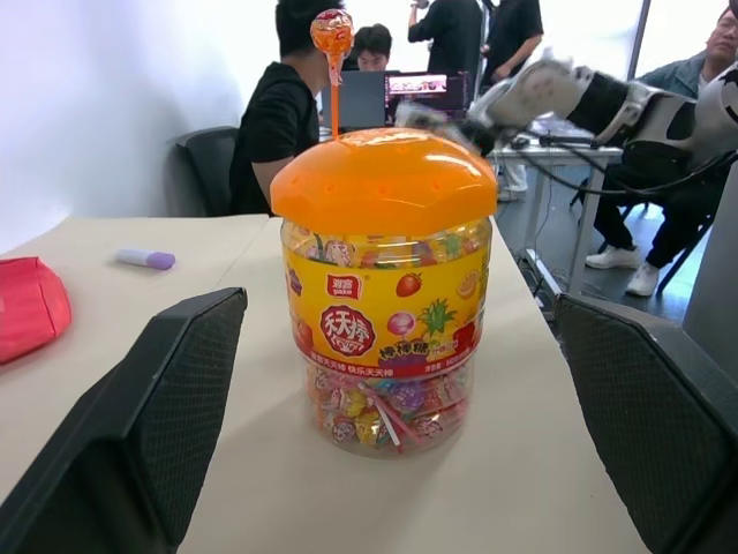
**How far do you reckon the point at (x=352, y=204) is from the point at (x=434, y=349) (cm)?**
9.1 cm

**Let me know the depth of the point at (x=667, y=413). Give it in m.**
0.065 m.

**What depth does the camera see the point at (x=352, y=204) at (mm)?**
About 211 mm.

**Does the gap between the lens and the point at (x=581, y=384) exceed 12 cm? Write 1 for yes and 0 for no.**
0

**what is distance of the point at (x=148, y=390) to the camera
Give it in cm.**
Maybe 6.1 cm.

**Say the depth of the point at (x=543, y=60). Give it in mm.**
The camera is 430 mm from the point at (x=543, y=60).

